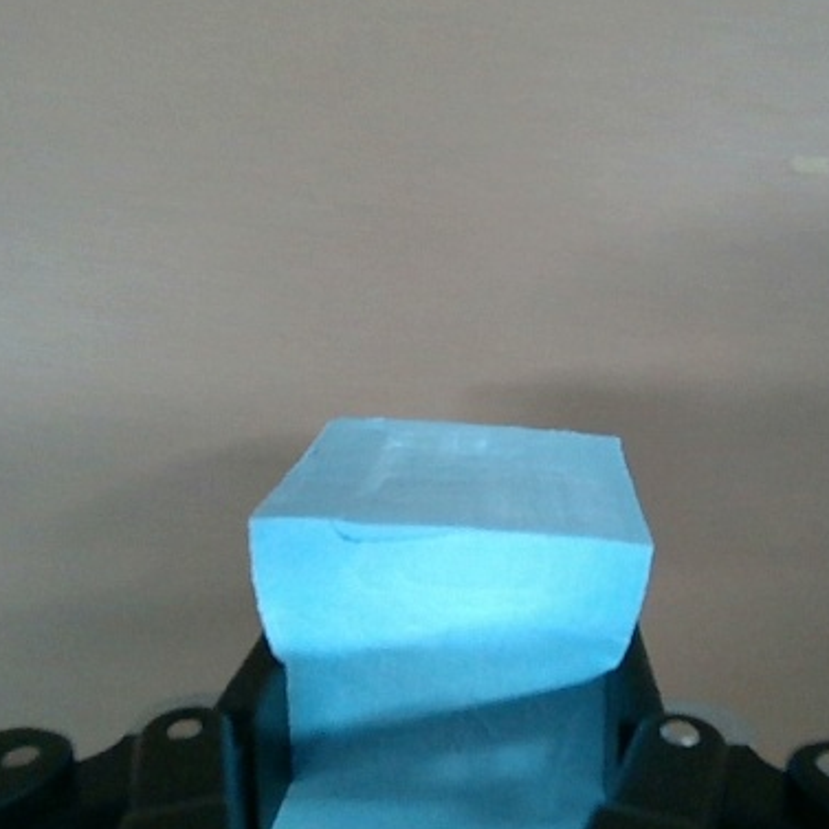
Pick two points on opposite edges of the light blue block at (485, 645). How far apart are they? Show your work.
Real size ≈ 5.4 cm
Edge pixels: (267, 633), (620, 654)
Apparent size = √((620 - 267)² + (654 - 633)²) = 354 px
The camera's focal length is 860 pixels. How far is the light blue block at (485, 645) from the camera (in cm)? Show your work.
Distance from the camera = focal length · real size / apparent size = 860 · 5.4 / 354 = 13.1 cm
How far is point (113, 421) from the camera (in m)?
0.23
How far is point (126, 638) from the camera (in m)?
0.24
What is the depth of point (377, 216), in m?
0.23
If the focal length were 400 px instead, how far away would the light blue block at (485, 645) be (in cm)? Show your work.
Distance from the camera = focal length · real size / apparent size = 400 · 5.4 / 354 = 6.1 cm
